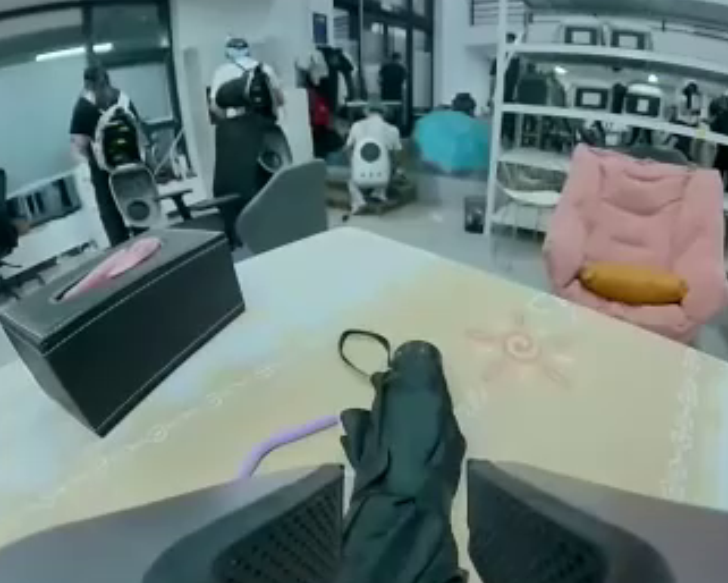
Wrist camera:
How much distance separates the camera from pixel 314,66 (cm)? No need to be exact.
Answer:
About 432 cm
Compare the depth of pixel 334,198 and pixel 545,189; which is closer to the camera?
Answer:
Pixel 545,189
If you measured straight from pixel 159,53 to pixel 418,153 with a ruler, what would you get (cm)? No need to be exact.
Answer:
About 331 cm
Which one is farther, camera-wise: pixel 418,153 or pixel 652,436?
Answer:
Pixel 418,153
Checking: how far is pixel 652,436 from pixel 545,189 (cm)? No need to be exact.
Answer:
About 266 cm
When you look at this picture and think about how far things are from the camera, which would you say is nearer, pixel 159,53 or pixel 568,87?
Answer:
Pixel 568,87
